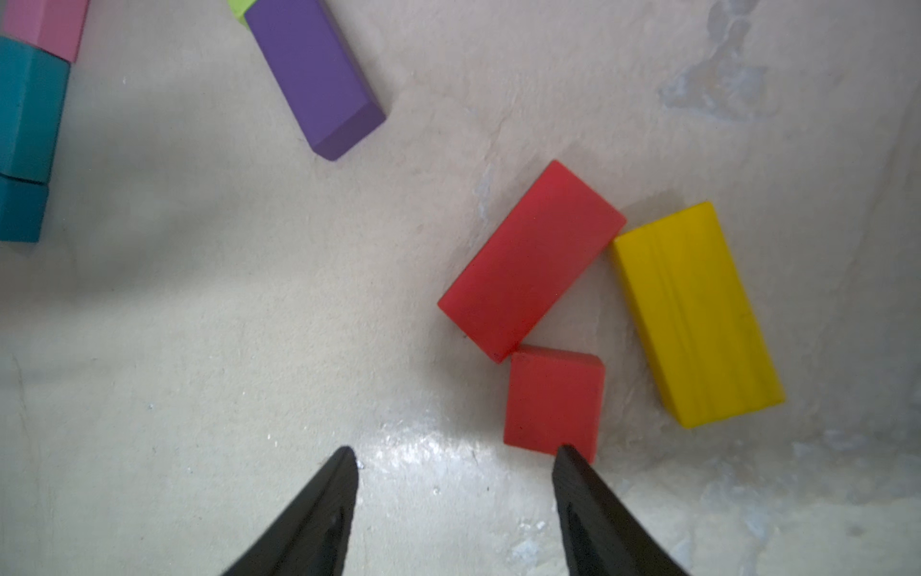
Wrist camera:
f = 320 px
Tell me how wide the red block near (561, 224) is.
approximately 2.9 cm
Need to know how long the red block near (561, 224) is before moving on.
approximately 6.0 cm
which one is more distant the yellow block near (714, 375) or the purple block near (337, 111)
the purple block
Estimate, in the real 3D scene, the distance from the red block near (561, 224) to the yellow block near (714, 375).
approximately 6.3 cm
